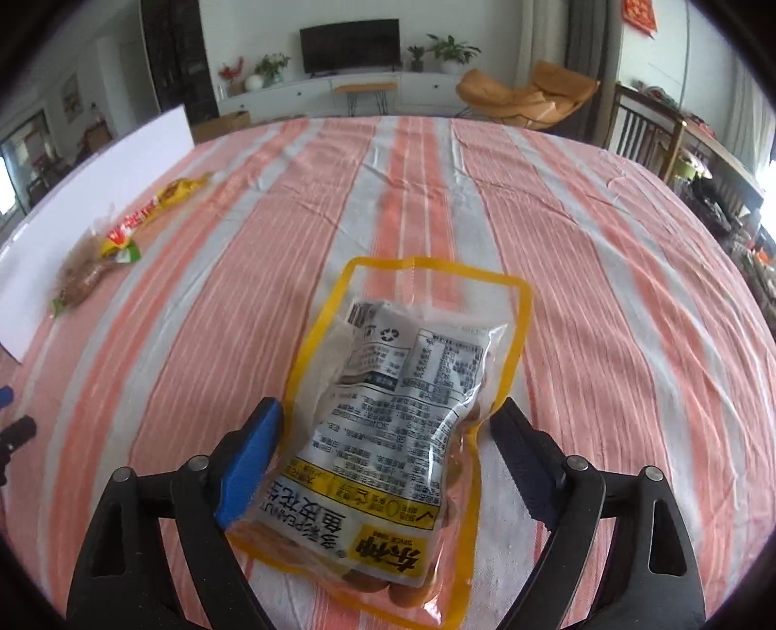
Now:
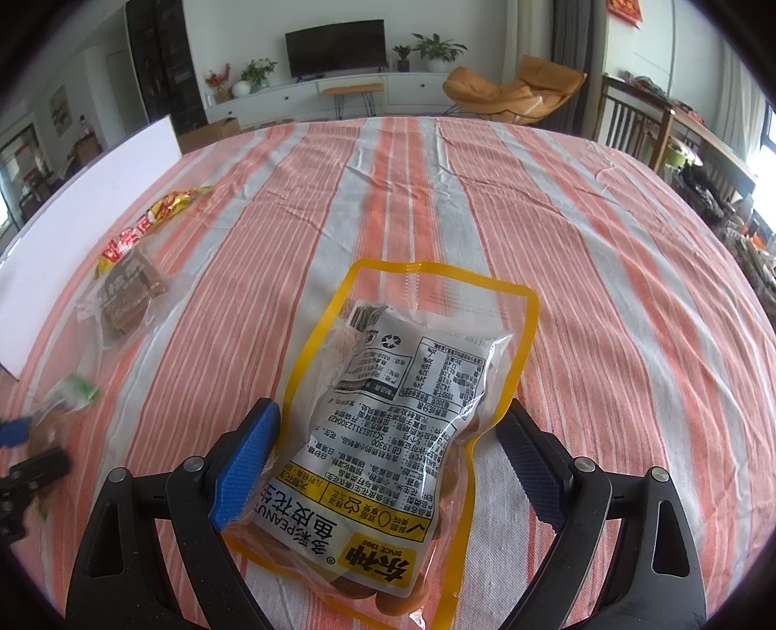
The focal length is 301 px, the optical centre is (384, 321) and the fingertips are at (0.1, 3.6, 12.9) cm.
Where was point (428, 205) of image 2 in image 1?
[444, 206]
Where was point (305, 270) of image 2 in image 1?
[321, 264]
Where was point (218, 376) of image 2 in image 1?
[230, 363]
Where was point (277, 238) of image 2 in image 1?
[292, 231]
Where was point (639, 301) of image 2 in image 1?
[648, 310]
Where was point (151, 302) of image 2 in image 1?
[161, 289]
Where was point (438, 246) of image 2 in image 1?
[454, 247]
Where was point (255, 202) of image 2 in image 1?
[270, 195]
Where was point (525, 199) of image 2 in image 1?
[539, 205]
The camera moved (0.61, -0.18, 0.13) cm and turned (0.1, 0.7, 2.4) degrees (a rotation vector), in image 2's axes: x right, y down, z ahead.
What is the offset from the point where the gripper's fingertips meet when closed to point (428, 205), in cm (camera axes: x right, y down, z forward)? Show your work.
In image 1: (444, 206)
Lens distortion: small
With the camera's turn undone = (444, 206) rotated by (-0.1, -0.7, -2.4) degrees = (435, 205)
Parallax in x = 435 − 428 = 7 px, too small to triangulate
Depth by eye ≈ 21.8 cm
Right of the camera ≈ 3.4 cm
Down from the camera ≈ -9.0 cm
From the fingertips = (right, down, depth) − fingertips = (3.4, -9.0, 21.8) − (0.1, 3.6, 12.9) = (3.3, -12.6, 8.9) cm
Between the fingers? no
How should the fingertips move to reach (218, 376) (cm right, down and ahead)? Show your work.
In image 1: (230, 363)
Lens distortion: too large to triangulate
Depth by eye ≈ 13.7 cm
Right of the camera ≈ -8.6 cm
Down from the camera ≈ 2.8 cm
From the fingertips = (right, down, depth) − fingertips = (-8.6, 2.8, 13.7) − (0.1, 3.6, 12.9) = (-8.7, -0.8, 0.8) cm
Between the fingers? no
